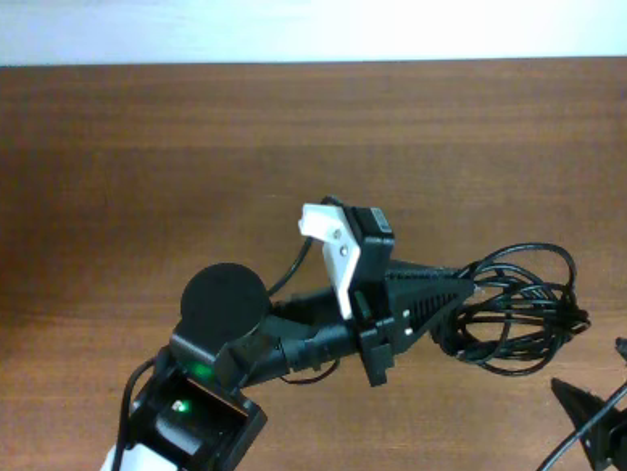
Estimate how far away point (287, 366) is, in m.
0.551
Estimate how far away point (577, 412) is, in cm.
60.2
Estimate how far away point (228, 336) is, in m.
0.468
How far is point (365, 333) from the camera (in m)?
0.518
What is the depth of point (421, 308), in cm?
59.3
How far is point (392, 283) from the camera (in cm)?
54.7
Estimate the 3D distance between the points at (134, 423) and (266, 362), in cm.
10.1
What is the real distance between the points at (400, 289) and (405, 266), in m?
0.030
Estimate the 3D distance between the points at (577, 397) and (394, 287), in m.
0.174
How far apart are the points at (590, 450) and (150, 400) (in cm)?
33.9
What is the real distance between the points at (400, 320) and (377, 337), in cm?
5.1
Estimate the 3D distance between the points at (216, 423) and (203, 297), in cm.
9.8
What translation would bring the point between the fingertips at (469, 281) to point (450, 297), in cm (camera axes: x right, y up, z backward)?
-1.6, -1.3, 0.4
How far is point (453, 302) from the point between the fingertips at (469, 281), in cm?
2.1
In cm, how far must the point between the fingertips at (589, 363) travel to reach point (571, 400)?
4.1
